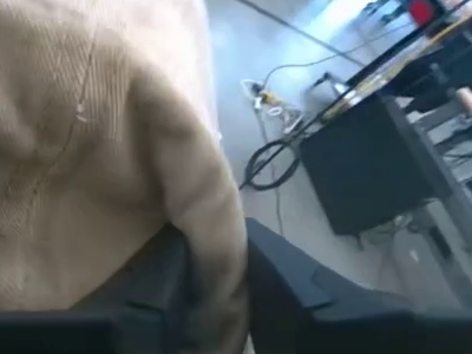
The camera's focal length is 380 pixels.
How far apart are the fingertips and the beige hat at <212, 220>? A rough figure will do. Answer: Approximately 2 centimeters.
